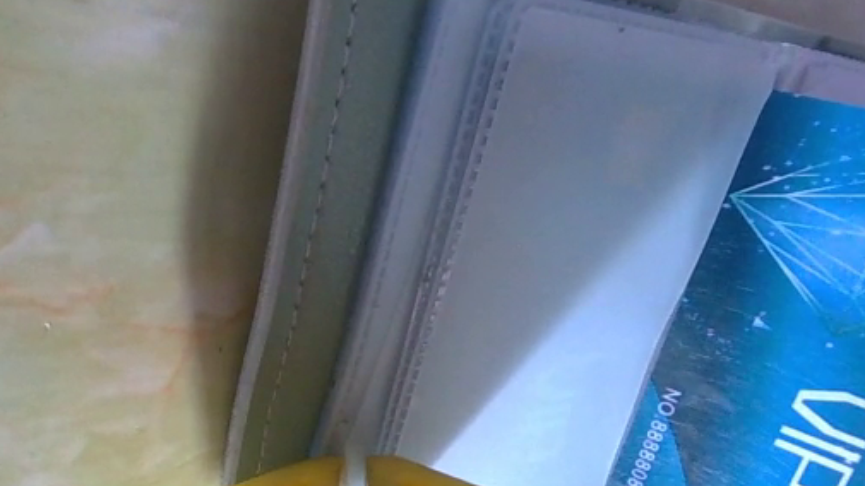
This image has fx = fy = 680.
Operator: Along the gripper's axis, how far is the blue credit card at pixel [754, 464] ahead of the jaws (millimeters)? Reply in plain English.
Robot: The approach depth from the fingertips to the blue credit card at pixel [754, 464] is about 9 millimetres.
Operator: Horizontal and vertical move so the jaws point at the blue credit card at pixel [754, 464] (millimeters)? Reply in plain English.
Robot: The end effector points straight at the blue credit card at pixel [754, 464] after shifting 65 millimetres right and 12 millimetres down.
